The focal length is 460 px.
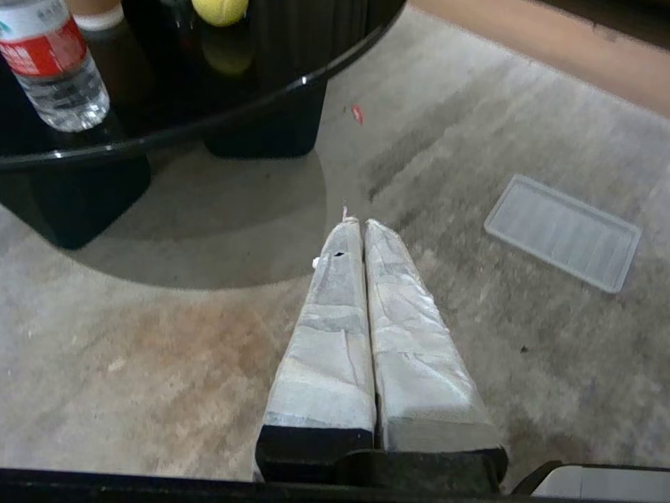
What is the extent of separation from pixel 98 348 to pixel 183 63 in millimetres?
502

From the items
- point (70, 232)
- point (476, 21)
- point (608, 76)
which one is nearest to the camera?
point (70, 232)

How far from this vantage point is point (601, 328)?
0.79m

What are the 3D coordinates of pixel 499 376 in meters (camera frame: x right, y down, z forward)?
(0.264, 0.204, 0.735)

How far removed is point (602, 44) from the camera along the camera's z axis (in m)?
1.32

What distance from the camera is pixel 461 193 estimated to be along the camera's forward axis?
0.96m

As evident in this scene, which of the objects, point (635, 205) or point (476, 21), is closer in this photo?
point (635, 205)

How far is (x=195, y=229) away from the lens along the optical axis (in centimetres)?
88.3

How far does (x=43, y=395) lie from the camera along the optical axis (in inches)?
27.08

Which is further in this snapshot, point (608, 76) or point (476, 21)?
point (476, 21)

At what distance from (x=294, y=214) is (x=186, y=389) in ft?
1.29

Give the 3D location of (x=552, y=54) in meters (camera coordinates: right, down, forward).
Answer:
(0.602, -0.546, 1.284)

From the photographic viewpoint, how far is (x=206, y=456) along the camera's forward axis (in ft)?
2.12

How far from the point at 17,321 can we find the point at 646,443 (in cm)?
103.6

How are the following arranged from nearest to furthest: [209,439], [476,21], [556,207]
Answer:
[209,439] → [556,207] → [476,21]

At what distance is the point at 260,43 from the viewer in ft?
1.67

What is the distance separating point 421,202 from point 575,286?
1.065 feet

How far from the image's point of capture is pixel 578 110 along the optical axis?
1139mm

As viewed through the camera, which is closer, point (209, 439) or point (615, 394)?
point (209, 439)

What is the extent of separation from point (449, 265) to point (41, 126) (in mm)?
674

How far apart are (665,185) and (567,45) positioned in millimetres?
549

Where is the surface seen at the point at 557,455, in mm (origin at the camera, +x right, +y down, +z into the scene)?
(327, 301, 670)

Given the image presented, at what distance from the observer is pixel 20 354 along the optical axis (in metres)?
0.72
